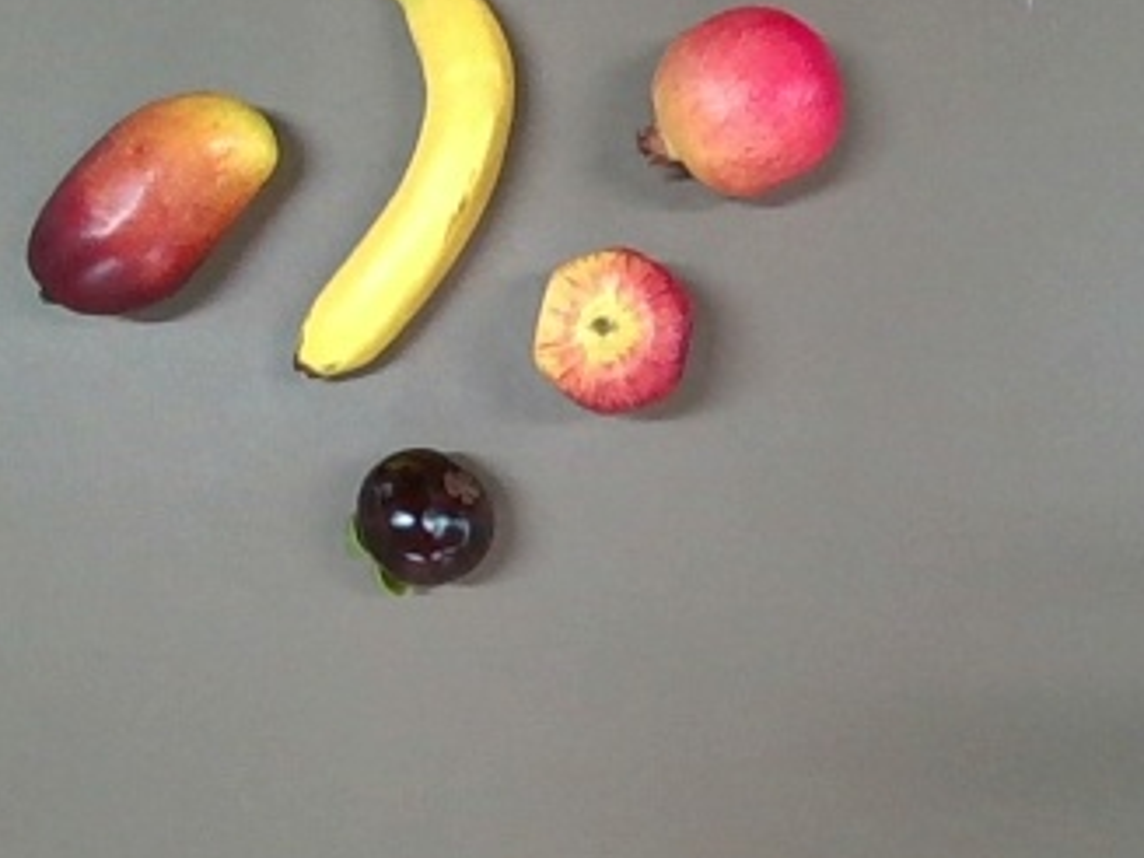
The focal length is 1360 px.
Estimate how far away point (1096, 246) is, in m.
0.605
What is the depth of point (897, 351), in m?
0.613
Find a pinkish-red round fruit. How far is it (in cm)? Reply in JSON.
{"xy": [750, 103], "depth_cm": 53.9}
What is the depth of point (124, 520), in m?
0.637
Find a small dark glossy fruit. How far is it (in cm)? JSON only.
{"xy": [425, 523], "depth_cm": 57.9}
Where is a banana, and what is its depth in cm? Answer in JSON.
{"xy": [407, 250], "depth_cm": 58.3}
